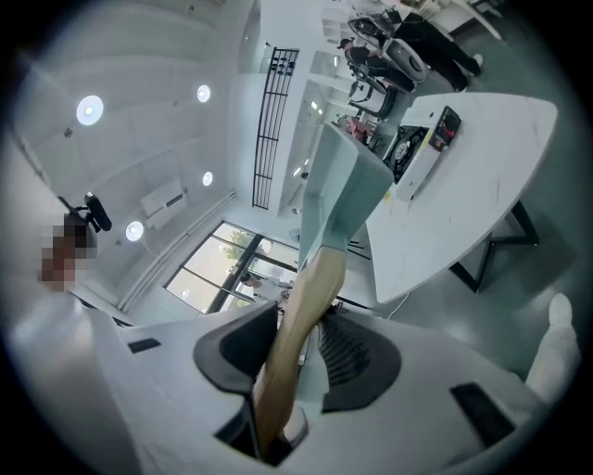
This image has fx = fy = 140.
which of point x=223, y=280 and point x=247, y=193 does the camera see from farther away point x=247, y=193
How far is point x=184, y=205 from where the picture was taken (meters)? 4.00 m
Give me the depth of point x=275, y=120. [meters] 3.72 m
